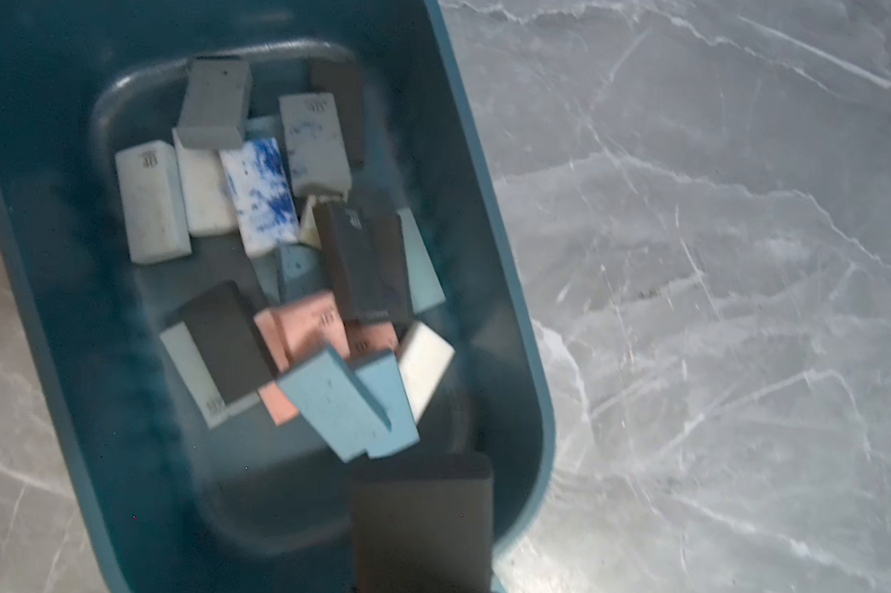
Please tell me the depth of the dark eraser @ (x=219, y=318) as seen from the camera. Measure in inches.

7.9 inches

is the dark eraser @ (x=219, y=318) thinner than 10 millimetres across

no

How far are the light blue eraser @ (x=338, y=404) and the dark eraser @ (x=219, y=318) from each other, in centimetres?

6.2 centimetres

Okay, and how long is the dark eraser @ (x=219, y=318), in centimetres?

4.4 centimetres

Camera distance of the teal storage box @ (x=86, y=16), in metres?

0.182 metres

